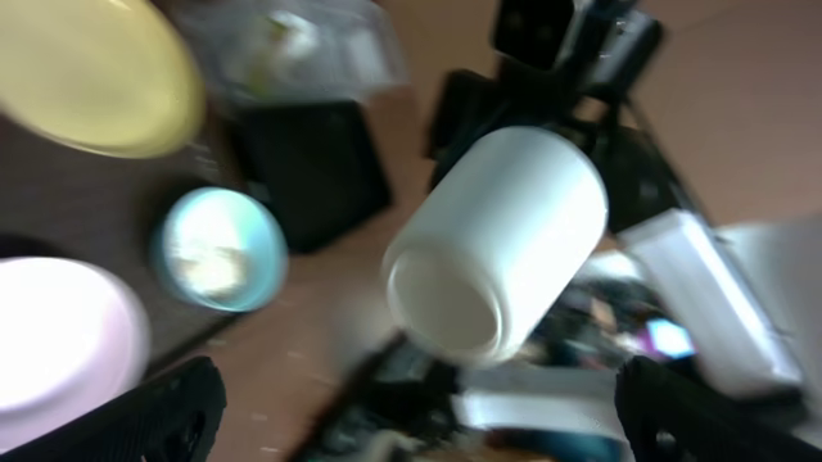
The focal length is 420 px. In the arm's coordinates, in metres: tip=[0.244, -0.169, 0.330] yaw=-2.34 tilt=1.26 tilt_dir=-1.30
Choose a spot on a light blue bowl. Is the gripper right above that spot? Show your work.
Light blue bowl: pixel (207, 204)
Where the gripper would land: left of the image
Error right in the image ≈ 0.100 m
Error up in the image ≈ 0.206 m
Image right, in the arm's axes = (cos(yaw), sin(yaw)) = (cos(-2.34), sin(-2.34)) = (-0.696, -0.718)
Image up, in the arm's axes = (-sin(yaw), cos(yaw)) = (0.718, -0.696)
Move = error right · image right + error up · image up = 0.100 · (-0.696, -0.718) + 0.206 · (0.718, -0.696) = (0.078, -0.215) m
Goal = tip + move = (0.244, -0.169) + (0.078, -0.215) = (0.322, -0.384) m
Distance to move = √(0.078² + (-0.215)²) = 0.229 m
Lined up (within 0.02 m)? 0.229 ≥ 0.02, so no
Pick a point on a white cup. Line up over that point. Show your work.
White cup: pixel (489, 250)
Where the gripper would land: left of the image
Error right in the image ≈ 0.030 m
Error up in the image ≈ 0.043 m
Image right, in the arm's axes = (cos(yaw), sin(yaw)) = (cos(-2.34), sin(-2.34)) = (-0.696, -0.718)
Image up, in the arm's axes = (-sin(yaw), cos(yaw)) = (0.718, -0.696)
Move = error right · image right + error up · image up = 0.030 · (-0.696, -0.718) + 0.043 · (0.718, -0.696) = (0.010, -0.051) m
Goal = tip + move = (0.244, -0.169) + (0.010, -0.051) = (0.254, -0.220) m
Distance to move = √(0.010² + (-0.051)²) = 0.052 m
Already lined up (within 0.02 m)? 0.052 ≥ 0.02, so no
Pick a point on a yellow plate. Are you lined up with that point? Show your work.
Yellow plate: pixel (100, 87)
Where the gripper would land: left of the image
Error right in the image ≈ -0.015 m, ignoring height (the point only appears right of the landing spot because of the viewpoint)
Error up in the image ≈ 0.275 m
Image right, in the arm's axes = (cos(yaw), sin(yaw)) = (cos(-2.34), sin(-2.34)) = (-0.696, -0.718)
Image up, in the arm's axes = (-sin(yaw), cos(yaw)) = (0.718, -0.696)
Move = error right · image right + error up · image up = -0.015 · (-0.696, -0.718) + 0.275 · (0.718, -0.696) = (0.208, -0.181) m
Goal = tip + move = (0.244, -0.169) + (0.208, -0.181) = (0.452, -0.350) m
Distance to move = √(0.208² + (-0.181)²) = 0.276 m
Lined up (within 0.02 m)? 0.276 ≥ 0.02, so no
